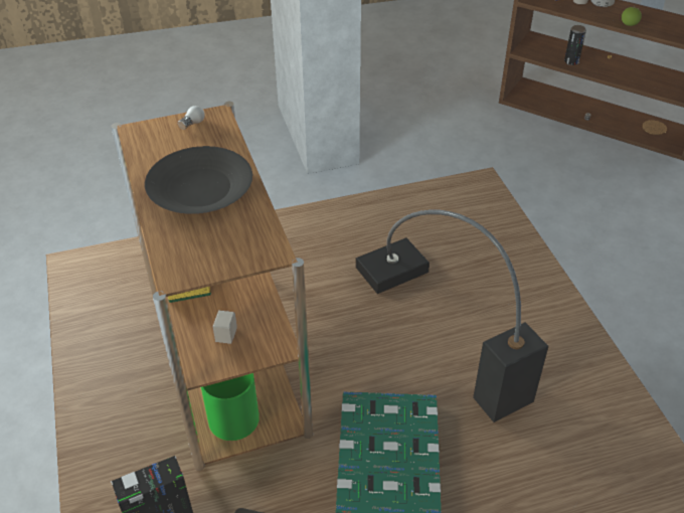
Prompt: Give me the direct distance from the book at (388,462) to the box at (157,509).
[A] 0.37 meters
[B] 0.65 meters
Response: A

Prompt: What distance is the book at (388,462) from the camera at?
[A] 0.49 meters
[B] 1.31 meters
[C] 0.80 meters
Response: B

Prompt: depth of the surface at (113,178)
[A] 0.67 meters
[B] 5.85 meters
[C] 2.84 meters
[D] 1.38 meters
Response: C

Prompt: From the camera, how far is the box at (157,509)?
[A] 0.73 meters
[B] 0.30 meters
[C] 0.47 meters
[D] 1.14 meters
Response: D

Prompt: Camera distance of the block at (224,327)?
[A] 1.23 meters
[B] 4.62 meters
[C] 2.39 meters
[D] 8.95 meters
Response: A

